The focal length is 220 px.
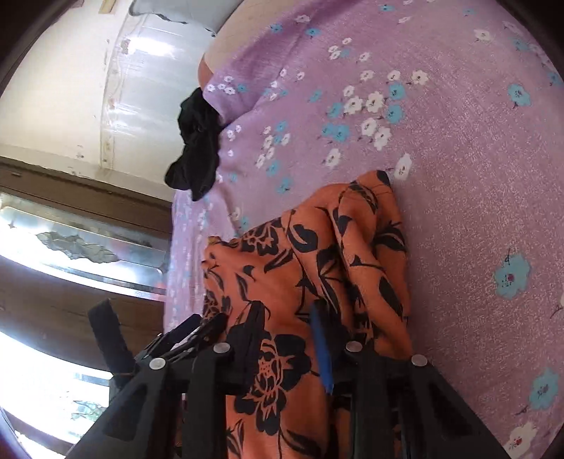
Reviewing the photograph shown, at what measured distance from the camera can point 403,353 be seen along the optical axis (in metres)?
0.080

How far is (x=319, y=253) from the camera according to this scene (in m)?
0.113

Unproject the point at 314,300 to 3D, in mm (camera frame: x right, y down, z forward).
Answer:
(16, 30, 121)

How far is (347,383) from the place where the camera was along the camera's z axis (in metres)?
0.063

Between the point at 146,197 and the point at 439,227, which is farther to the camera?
the point at 146,197

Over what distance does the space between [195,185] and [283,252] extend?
0.458 meters

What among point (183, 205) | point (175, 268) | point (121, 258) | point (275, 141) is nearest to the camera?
point (275, 141)

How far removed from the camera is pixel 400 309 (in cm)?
8.8

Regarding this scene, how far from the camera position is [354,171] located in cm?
15.6

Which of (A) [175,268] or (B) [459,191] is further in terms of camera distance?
(A) [175,268]

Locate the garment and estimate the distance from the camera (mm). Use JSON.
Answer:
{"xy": [310, 268], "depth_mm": 117}

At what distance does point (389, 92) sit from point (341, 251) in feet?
0.504

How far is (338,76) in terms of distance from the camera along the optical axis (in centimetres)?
19.8

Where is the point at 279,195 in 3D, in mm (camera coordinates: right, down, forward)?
(-7, -58, 234)

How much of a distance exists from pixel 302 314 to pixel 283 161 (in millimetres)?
190

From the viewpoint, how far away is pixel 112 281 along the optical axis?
0.813 metres

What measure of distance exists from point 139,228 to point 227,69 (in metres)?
0.981

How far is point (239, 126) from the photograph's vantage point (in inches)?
15.69
